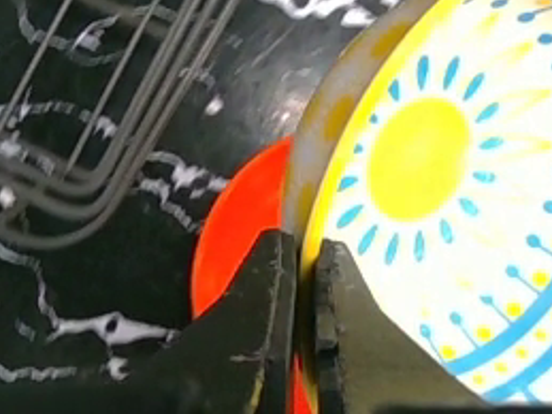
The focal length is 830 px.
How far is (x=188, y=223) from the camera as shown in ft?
1.118

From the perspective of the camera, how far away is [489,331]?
193 millimetres

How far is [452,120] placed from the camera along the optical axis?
186 millimetres

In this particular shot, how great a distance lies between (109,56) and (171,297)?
0.247 metres

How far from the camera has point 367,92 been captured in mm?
129

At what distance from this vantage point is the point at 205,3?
343 millimetres

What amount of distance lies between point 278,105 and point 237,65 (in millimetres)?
24

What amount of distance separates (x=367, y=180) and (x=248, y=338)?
0.093 m

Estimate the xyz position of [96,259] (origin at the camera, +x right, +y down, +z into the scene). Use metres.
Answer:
(-0.071, 0.020, 0.338)

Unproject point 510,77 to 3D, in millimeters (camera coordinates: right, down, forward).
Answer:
(53, -29, 184)

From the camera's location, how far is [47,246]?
336 millimetres

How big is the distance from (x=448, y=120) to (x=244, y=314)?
10.1 centimetres

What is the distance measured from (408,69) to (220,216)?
12.6 cm

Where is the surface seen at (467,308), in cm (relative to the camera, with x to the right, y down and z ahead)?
(4.5, 2.3, 19.3)

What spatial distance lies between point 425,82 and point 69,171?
0.648 ft

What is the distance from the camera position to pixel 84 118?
0.339m

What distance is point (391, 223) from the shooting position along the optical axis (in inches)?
7.34

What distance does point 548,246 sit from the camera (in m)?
0.195
